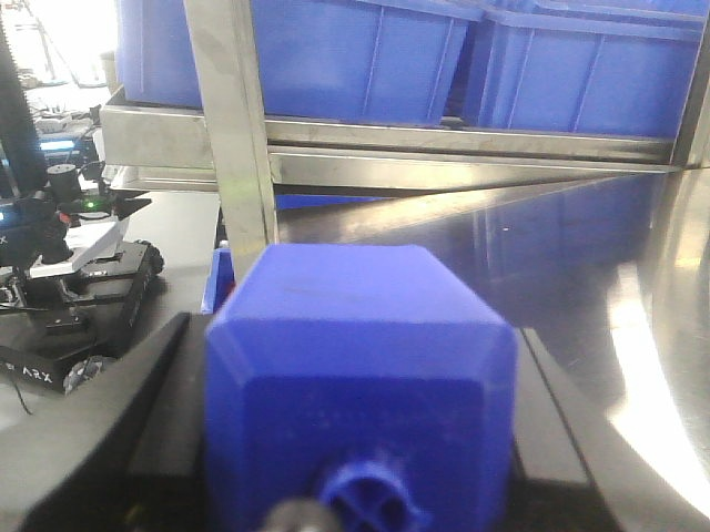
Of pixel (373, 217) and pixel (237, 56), pixel (237, 56) is higher.
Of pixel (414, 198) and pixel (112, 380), pixel (112, 380) is higher.
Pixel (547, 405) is 222mm above the table.
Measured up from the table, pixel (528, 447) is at 225mm.
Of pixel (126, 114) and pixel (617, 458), pixel (617, 458) is higher.
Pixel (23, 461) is 235mm above the table.
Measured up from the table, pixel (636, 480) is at 226mm.
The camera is 285mm above the table.
